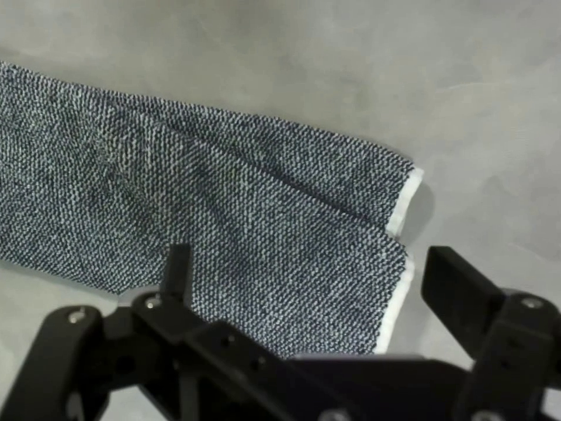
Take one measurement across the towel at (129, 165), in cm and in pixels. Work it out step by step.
Physical span ≈ 13.7 cm
Edges: (98, 287), (147, 96)
Span in the image = √((147 − 98)² + (287 − 96)²) = 197 px
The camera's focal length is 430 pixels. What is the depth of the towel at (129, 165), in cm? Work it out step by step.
Distance from the camera = focal length × physical span / span in the image = 430 × 13.7 / 197 = 29.9 cm
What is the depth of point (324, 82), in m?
0.291
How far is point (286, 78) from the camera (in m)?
0.292
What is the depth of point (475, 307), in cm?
12.9
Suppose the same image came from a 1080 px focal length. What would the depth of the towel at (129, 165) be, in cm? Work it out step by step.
Distance from the camera = focal length × physical span / span in the image = 1080 × 13.7 / 197 = 75.1 cm
